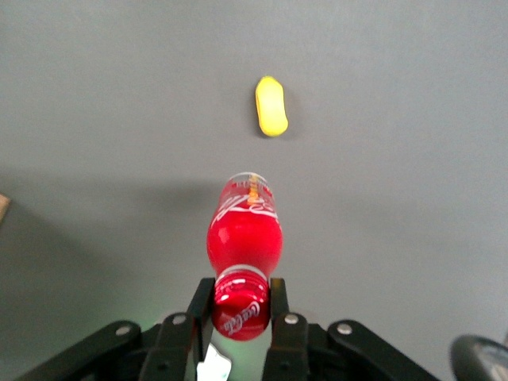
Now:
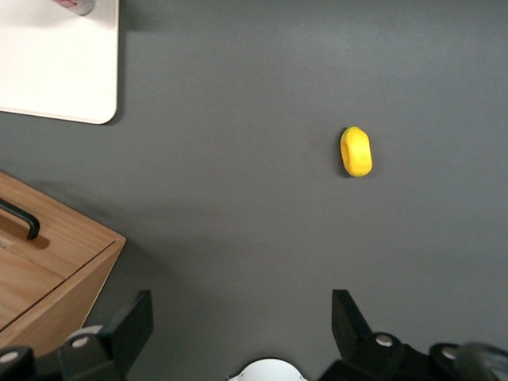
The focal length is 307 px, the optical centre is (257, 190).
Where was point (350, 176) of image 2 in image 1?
[266, 136]
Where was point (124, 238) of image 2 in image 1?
[6, 199]
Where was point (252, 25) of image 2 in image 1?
out of view
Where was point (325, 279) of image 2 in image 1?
hidden
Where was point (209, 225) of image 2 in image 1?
[107, 187]
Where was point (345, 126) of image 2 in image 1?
[260, 76]
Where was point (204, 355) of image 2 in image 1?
hidden
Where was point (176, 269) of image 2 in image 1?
[72, 237]
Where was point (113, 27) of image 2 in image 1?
out of view
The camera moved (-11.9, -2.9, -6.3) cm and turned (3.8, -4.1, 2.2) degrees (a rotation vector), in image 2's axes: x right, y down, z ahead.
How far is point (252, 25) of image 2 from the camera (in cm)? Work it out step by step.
In image 1: out of view, so can't triangulate
Depth ≈ 49.6 cm
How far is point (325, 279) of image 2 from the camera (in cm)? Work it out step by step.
In image 1: hidden, so can't triangulate
Depth ≈ 60.9 cm
